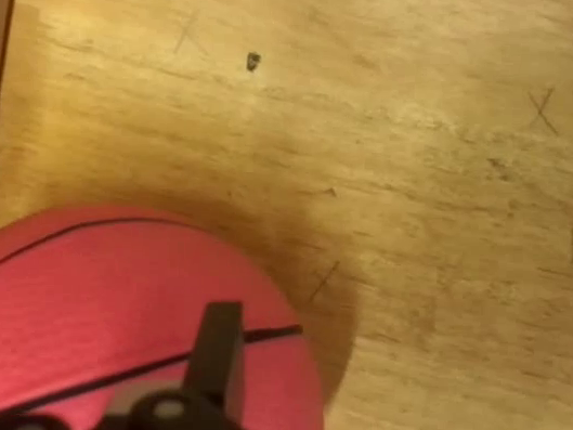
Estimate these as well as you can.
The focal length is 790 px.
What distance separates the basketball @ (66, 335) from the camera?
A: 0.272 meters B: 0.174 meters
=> B
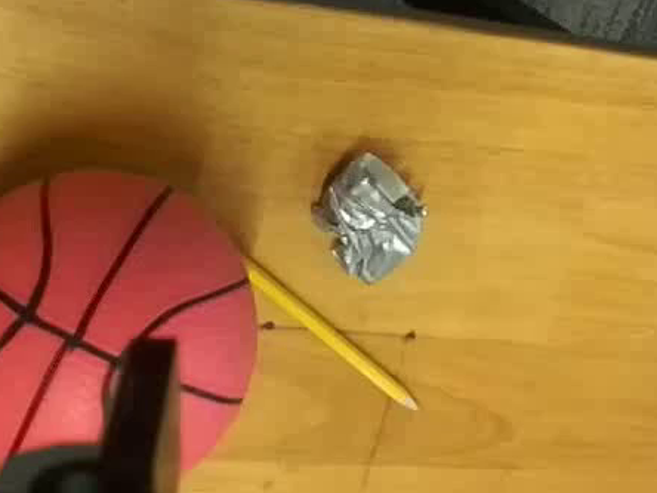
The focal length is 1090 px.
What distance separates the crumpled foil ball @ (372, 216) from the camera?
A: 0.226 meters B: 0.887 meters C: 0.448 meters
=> C
